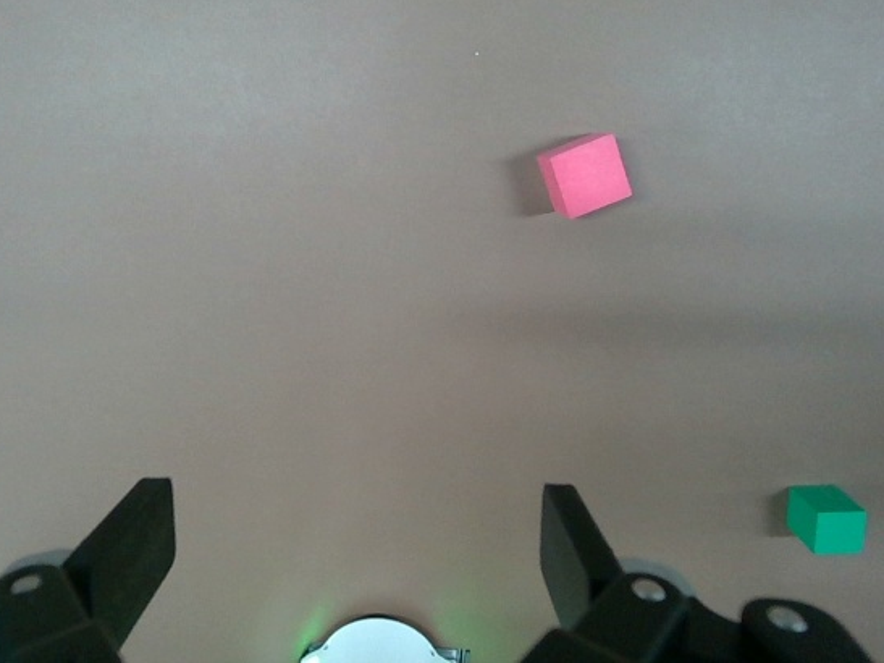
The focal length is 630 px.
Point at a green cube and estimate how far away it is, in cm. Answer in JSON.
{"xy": [825, 518], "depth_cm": 63.7}
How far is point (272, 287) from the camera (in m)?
0.652
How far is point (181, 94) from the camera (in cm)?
61.1
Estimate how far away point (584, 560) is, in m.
0.117
